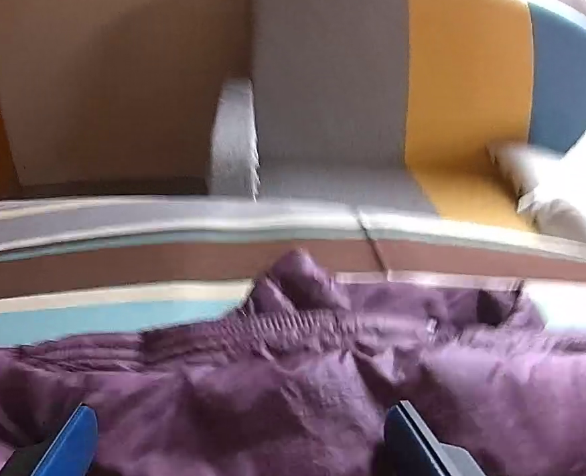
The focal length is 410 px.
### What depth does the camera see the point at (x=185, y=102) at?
1220 millimeters

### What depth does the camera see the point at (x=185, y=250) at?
300 millimeters

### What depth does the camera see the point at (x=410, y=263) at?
300 millimeters

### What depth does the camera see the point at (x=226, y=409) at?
126 millimeters

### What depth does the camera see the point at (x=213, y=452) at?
117 millimeters

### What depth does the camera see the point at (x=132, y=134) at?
1263 millimeters

